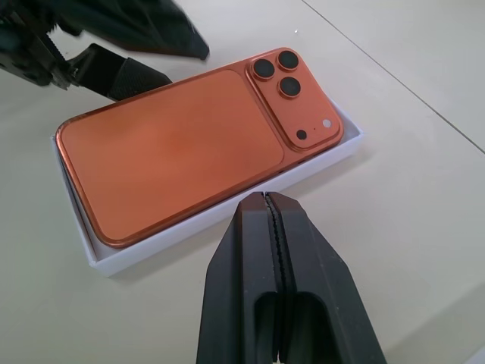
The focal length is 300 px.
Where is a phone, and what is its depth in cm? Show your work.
Location: (245, 130)
Edge pixels: (77, 193), (315, 80)
Size in the image = sqrt((315 - 77)^2 + (193 - 80)^2) = 263 px
Physical size ≈ 15.6 cm
Depth = focal length * physical size / size in the image = 300 * 15.6 / 263 = 17.8 cm
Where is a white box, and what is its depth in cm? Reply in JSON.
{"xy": [110, 261], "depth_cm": 14.2}
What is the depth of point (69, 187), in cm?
15.4
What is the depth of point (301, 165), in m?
0.180
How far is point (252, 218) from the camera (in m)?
0.075
